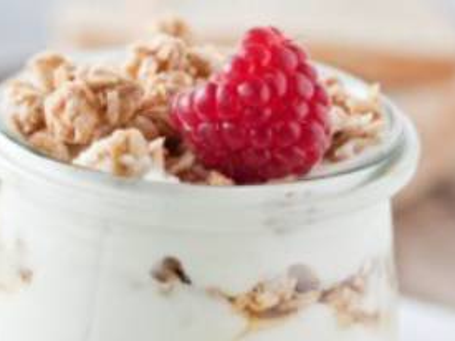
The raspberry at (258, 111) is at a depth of 33.5 cm.
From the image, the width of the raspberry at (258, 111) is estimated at 2.0 cm.
